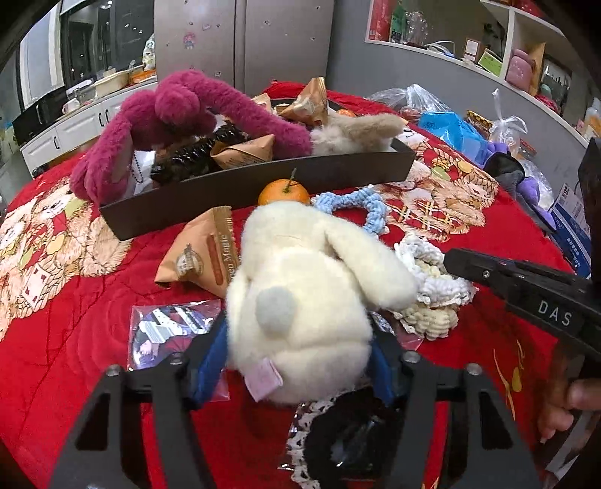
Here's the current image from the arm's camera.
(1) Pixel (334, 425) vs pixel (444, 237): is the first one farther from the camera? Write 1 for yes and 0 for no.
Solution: 0
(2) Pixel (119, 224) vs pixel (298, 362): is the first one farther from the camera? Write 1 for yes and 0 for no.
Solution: 1
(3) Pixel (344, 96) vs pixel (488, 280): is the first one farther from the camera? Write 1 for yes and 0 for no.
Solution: 1
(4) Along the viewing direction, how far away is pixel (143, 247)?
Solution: Around 154 millimetres
